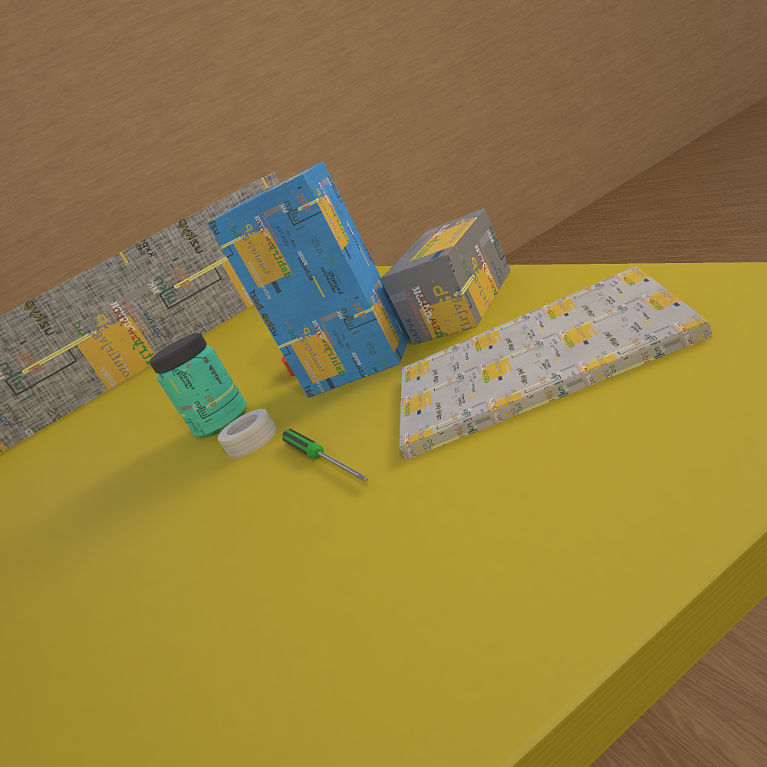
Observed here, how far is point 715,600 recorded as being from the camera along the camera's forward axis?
25.7 centimetres

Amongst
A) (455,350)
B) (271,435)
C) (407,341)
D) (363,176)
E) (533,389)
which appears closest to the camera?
(533,389)

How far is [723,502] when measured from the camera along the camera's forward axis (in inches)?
11.16

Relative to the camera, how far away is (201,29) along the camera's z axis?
2924 millimetres

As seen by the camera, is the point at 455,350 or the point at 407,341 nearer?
the point at 455,350

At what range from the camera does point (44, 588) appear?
21.25 inches

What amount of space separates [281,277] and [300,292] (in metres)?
0.022

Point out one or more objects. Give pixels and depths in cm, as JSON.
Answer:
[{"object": "screwdriver", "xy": [314, 450], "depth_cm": 50.8}]

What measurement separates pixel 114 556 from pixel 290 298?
26.0 cm

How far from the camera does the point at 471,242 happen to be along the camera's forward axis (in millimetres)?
635

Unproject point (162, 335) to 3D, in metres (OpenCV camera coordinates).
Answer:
(-0.402, -0.087, 1.215)

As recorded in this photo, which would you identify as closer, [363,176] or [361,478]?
[361,478]

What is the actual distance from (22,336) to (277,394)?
652mm

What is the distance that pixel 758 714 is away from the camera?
965mm

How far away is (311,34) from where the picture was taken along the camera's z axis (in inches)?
121.68

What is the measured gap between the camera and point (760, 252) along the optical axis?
226.1 centimetres

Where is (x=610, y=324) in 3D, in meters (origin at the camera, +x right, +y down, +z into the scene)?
(0.156, -0.041, 0.460)

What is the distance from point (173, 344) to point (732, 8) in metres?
4.451
